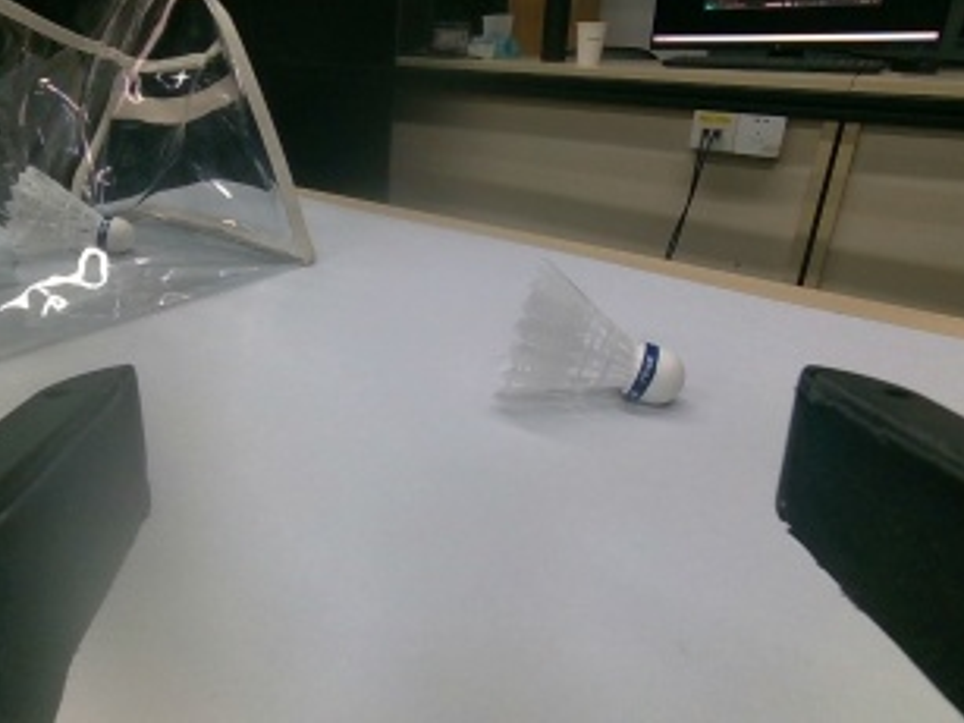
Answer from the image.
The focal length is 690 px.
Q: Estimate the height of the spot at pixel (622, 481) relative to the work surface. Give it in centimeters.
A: 0.0
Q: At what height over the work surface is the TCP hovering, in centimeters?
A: 10.0
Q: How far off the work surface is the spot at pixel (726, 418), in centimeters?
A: 0.0
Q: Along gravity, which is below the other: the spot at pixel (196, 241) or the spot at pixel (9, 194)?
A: spot at pixel (196, 241)
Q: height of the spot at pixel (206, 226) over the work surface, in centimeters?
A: 2.8
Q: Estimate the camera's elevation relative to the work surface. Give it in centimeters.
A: 15.3
